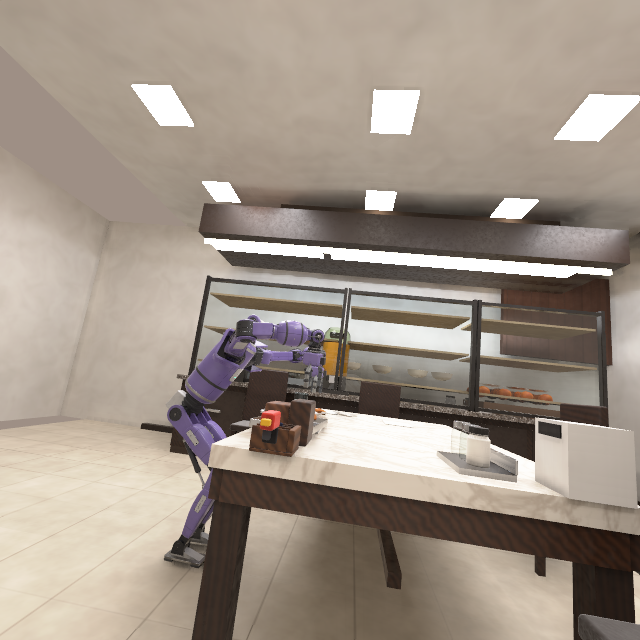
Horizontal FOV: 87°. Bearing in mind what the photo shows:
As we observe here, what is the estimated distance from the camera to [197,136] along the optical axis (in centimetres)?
346.1

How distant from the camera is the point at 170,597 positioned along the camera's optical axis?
1473 mm

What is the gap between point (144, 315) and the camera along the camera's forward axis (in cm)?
547.8

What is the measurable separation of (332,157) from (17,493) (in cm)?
388.0

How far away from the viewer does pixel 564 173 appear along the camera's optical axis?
3.340 meters

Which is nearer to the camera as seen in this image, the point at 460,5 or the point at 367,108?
the point at 460,5

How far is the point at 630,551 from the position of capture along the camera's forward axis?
94.1 cm

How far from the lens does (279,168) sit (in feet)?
12.543

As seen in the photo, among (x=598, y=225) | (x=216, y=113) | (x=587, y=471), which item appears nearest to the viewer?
(x=587, y=471)

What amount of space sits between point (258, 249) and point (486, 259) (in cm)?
279.2

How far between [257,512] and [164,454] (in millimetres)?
1814

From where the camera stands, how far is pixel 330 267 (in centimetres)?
473.0

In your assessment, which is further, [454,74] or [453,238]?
[453,238]

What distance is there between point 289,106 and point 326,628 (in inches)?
139.56

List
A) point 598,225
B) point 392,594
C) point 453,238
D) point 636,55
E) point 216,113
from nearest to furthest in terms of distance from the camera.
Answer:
point 392,594 → point 636,55 → point 216,113 → point 453,238 → point 598,225

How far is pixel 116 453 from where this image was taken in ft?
11.728

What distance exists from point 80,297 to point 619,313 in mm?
7958

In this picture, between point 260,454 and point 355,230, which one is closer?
point 260,454

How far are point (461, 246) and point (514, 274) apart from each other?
1.004m

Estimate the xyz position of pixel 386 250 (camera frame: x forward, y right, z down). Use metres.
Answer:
(3.922, 0.784, -0.819)

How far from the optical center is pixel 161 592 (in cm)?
149.8

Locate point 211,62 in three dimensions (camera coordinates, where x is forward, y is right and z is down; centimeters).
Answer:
(260.6, -84.9, -201.6)

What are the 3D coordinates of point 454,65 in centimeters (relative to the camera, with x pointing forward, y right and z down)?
(239.4, 96.8, -183.1)
